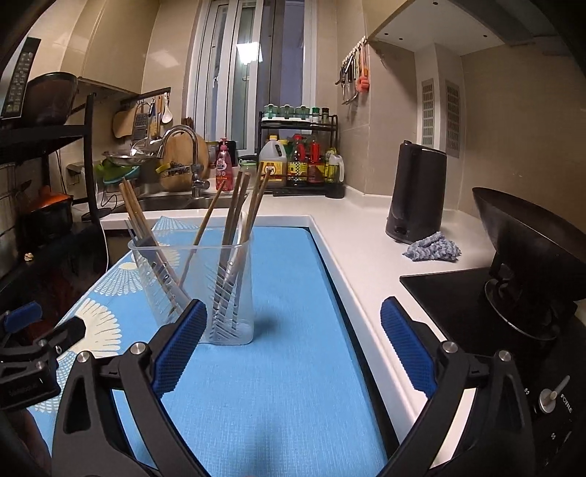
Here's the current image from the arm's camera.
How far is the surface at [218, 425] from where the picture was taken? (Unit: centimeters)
The camera is 16.6 centimeters from the surface at [218, 425].
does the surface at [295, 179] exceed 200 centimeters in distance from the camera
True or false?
false
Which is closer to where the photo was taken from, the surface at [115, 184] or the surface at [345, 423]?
The surface at [345, 423], I think.
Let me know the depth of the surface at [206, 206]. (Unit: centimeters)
It's 103.8 centimeters away.
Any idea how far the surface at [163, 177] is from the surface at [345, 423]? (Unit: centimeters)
~131.0 centimeters
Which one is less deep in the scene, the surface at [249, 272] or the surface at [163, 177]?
The surface at [249, 272] is closer to the camera.
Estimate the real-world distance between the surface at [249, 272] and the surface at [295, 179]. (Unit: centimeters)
Roughly 86.6 centimeters in a straight line.
